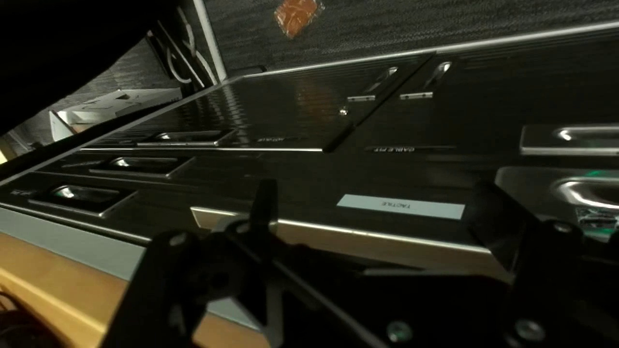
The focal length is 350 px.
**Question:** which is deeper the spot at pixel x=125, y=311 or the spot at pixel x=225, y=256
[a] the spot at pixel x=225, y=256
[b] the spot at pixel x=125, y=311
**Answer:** a

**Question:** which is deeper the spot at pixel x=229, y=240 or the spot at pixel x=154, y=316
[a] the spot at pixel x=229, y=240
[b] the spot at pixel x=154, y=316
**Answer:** a

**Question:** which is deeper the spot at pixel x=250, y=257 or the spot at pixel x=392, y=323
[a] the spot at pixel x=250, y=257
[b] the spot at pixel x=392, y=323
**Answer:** a

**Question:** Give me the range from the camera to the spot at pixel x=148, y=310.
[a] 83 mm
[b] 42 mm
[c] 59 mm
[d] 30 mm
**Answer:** a

